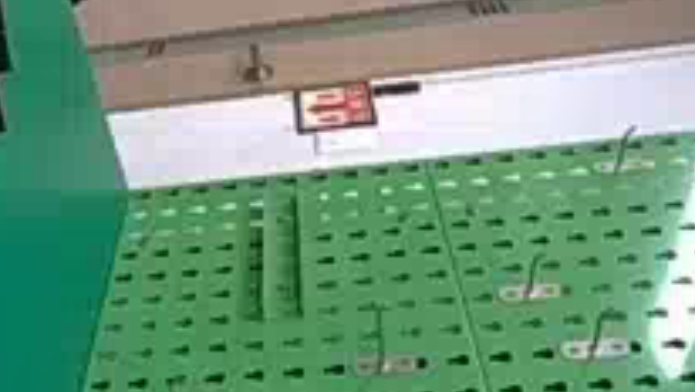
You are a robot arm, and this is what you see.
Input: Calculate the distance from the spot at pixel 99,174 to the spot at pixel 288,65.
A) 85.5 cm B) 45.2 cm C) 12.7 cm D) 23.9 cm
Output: A) 85.5 cm
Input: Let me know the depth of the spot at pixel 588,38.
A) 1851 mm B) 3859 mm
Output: A) 1851 mm
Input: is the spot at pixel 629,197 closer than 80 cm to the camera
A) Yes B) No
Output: B) No
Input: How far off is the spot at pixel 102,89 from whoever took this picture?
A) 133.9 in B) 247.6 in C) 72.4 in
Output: C) 72.4 in
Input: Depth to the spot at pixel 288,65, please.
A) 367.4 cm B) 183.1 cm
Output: B) 183.1 cm
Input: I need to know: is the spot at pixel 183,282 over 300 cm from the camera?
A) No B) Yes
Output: A) No
